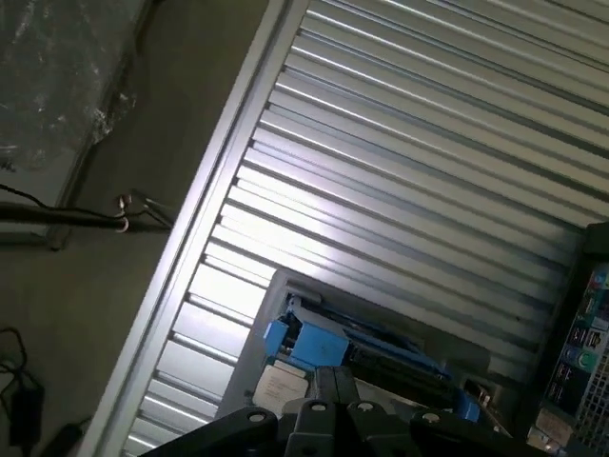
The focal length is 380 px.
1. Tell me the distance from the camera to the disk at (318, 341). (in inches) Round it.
~8 inches
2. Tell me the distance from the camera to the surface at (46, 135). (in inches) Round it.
~41 inches
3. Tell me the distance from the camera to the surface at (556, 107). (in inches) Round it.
~14 inches
